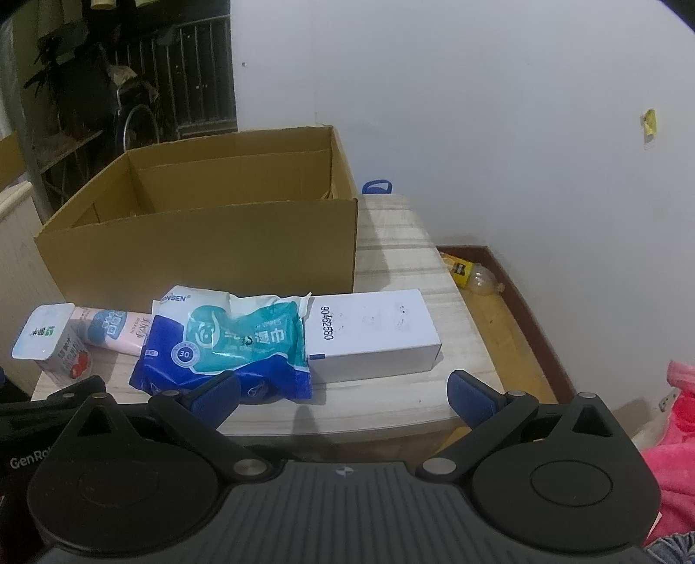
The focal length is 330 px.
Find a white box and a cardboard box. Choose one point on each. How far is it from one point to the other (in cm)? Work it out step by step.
White box: at (372, 333), depth ≈ 23.1 cm
Cardboard box: at (249, 212), depth ≈ 21.2 cm
Gap across the image ≈ 12.0 cm
Depth gap = 23.1 - 21.2 = 1.9 cm
Distance = √(gap across the image² + depth gap²) = √(12.0² + 1.9²) = 12.1 cm
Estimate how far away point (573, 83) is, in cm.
51.5
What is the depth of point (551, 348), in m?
0.832
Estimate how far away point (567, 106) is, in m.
0.565
